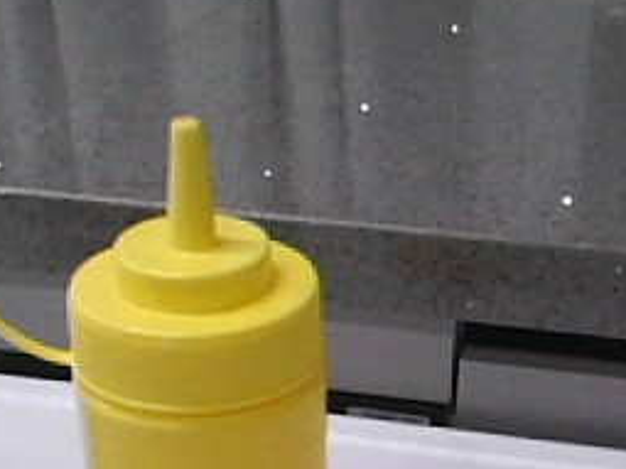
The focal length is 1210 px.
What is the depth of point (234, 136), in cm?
61.1
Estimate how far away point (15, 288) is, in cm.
57.3
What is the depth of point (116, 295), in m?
0.29
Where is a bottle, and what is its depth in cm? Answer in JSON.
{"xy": [197, 325], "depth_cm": 27.9}
